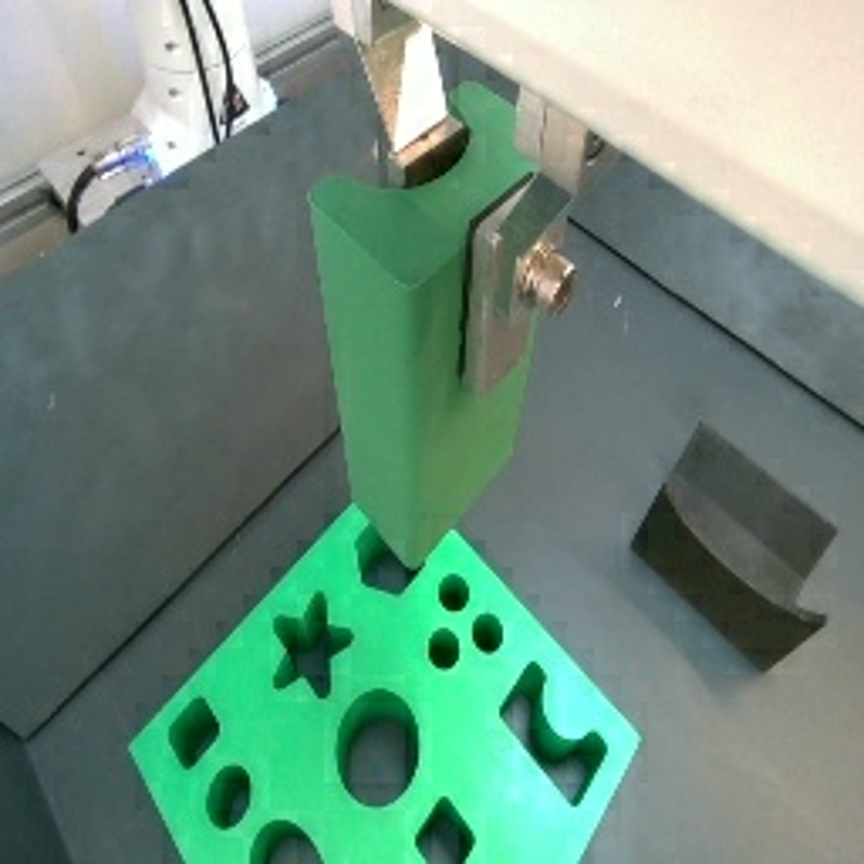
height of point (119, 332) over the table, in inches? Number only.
5.0
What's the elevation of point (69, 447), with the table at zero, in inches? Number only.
4.2
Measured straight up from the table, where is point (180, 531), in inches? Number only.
1.3
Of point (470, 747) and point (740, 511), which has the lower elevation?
point (740, 511)
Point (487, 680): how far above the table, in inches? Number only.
1.9
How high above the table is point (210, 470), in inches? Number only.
1.8
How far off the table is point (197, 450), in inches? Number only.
2.3
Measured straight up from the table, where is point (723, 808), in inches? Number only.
0.0
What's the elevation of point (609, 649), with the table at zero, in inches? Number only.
0.0
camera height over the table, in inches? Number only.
15.7
